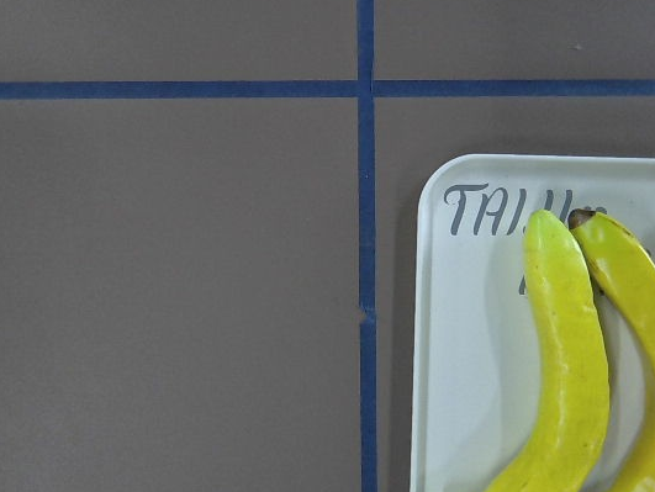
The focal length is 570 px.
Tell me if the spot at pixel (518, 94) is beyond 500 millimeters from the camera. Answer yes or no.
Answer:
No
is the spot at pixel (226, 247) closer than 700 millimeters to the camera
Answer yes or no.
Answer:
Yes
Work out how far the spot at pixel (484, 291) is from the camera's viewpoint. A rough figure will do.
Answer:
About 351 millimeters
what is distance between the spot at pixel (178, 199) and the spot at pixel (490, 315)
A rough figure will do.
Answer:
About 202 millimeters
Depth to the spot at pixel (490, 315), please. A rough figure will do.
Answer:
About 352 millimeters
